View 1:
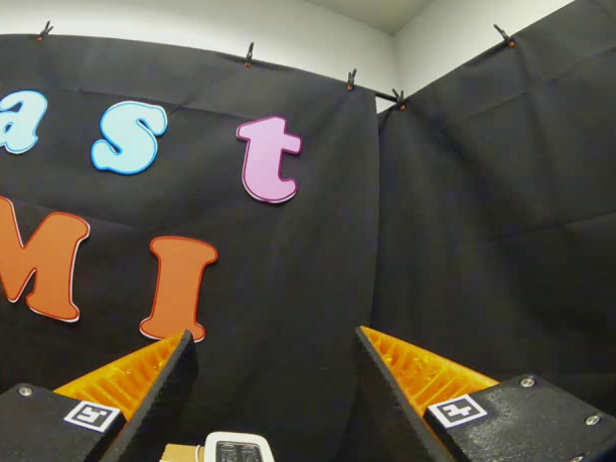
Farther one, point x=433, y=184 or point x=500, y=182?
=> Point x=433, y=184.
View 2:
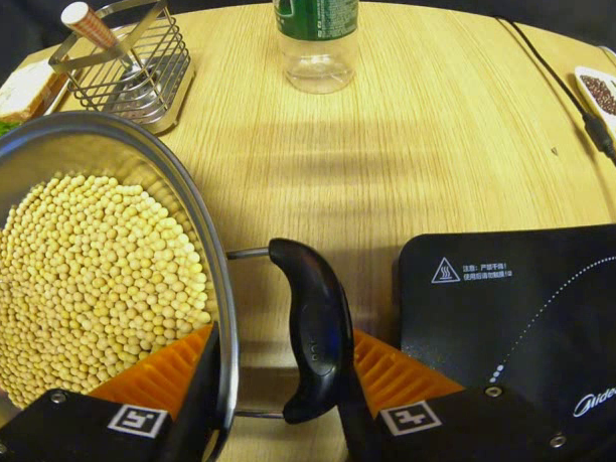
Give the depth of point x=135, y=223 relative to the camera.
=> Around 0.176 metres.
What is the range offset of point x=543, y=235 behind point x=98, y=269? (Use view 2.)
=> Around 0.032 metres.
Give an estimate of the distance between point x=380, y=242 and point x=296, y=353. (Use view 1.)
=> Around 0.461 metres.
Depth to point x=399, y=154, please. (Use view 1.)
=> Around 1.063 metres.
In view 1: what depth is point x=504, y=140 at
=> Around 0.679 metres.
